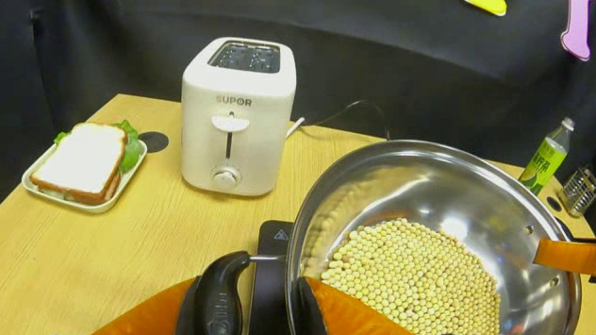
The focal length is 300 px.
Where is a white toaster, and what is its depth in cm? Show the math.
Location: (240, 76)
Edges: (182, 108), (288, 123)
Apparent size = sqrt((288 - 182)^2 + (123 - 108)^2) = 107 px
Physical size: about 10.8 cm
Distance from the camera = focal length * physical size / apparent size = 300 * 10.8 / 107 = 30.3 cm
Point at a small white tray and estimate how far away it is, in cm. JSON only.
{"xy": [51, 194], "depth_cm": 27.3}
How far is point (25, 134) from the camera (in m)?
0.49
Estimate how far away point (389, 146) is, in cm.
21.0
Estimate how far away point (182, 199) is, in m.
0.34
